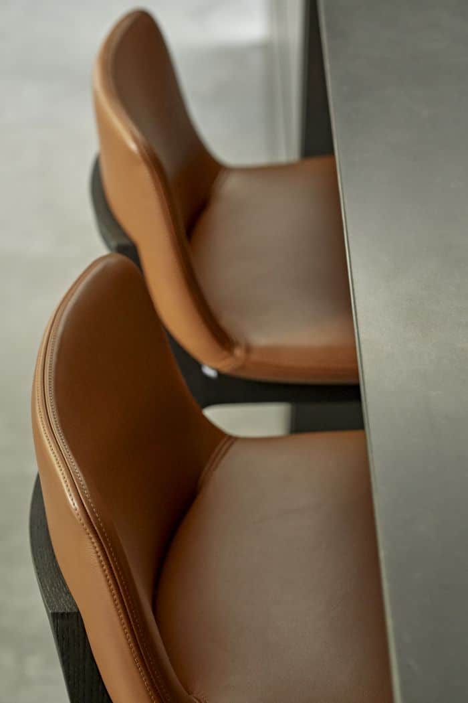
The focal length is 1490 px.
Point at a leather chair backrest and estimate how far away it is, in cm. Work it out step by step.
Pixel: (156, 177)
Endpoints: (122, 19), (203, 362)
Size in the image = √((203 - 122)² + (362 - 19)²) = 352 px
True size ≈ 57.5 cm
Depth = focal length · true size / size in the image = 1490 · 57.5 / 352 = 243.4 cm
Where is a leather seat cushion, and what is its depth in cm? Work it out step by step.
Pixel: (279, 270)
Endpoints: (255, 167), (303, 380)
Size in the image = √((303 - 255)² + (380 - 167)²) = 218 px
True size ≈ 38.2 cm
Depth = focal length · true size / size in the image = 1490 · 38.2 / 218 = 261.1 cm
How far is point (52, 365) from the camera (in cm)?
186.9
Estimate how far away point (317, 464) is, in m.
2.24
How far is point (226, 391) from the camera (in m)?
2.54
